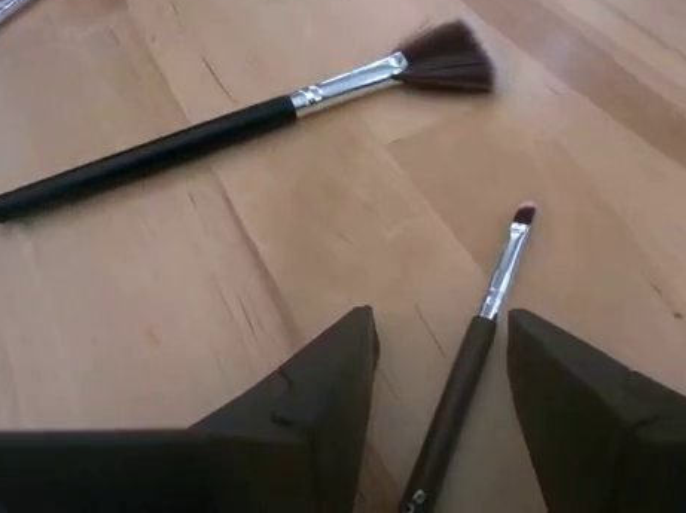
tool-frame move to the small flat-tip brush at (478, 327): Right by 0.7 cm / up by 0.3 cm / back by 0.4 cm
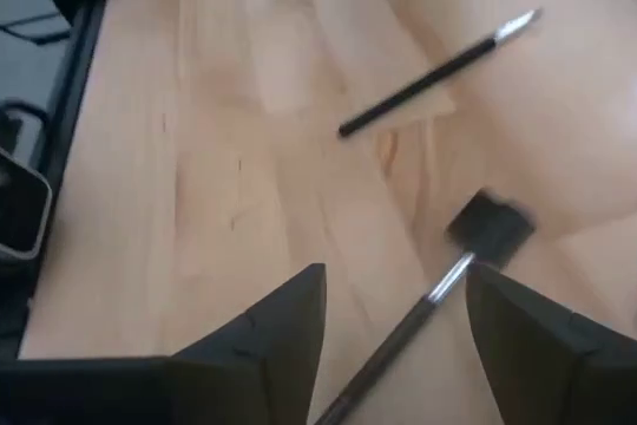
tool-frame move to the square-headed brush at (491, 224): Right by 3.6 cm / up by 0.3 cm / forward by 3.3 cm
